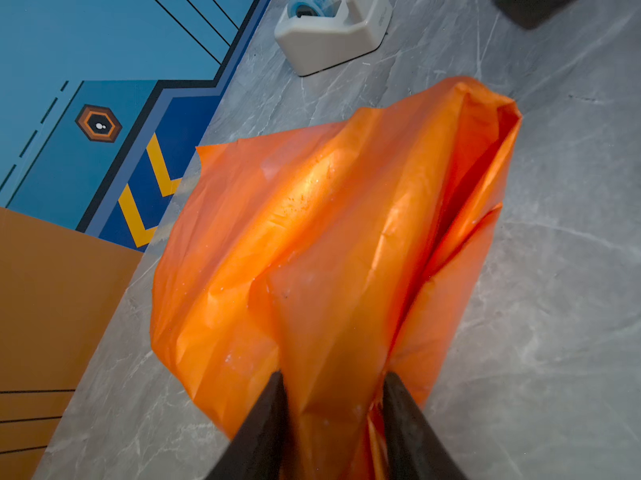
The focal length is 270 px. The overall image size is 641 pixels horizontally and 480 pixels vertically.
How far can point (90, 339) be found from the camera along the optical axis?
1.369ft

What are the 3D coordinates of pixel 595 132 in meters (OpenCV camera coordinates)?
(0.141, -0.051, 0.129)

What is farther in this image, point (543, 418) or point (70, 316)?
point (70, 316)

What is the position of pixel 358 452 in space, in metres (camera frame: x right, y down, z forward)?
(0.011, 0.055, 0.075)

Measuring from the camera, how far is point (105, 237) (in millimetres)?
407

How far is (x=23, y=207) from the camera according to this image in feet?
1.144

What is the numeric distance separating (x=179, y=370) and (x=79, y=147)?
386mm

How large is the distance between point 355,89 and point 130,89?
342 millimetres

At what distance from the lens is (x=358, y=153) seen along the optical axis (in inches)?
5.11

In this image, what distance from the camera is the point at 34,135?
344 millimetres

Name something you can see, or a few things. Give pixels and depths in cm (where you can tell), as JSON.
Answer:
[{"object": "tape dispenser", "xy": [331, 37], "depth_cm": 26.2}, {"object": "paper", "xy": [335, 229]}]

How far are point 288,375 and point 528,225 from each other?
0.443ft

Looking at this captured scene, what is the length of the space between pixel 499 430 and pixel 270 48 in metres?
0.483

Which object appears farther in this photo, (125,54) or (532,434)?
(125,54)

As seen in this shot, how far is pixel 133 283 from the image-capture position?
1.320 ft

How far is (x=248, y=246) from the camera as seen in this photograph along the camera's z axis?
0.437ft

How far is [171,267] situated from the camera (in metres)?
0.183

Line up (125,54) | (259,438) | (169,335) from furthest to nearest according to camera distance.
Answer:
(125,54), (169,335), (259,438)
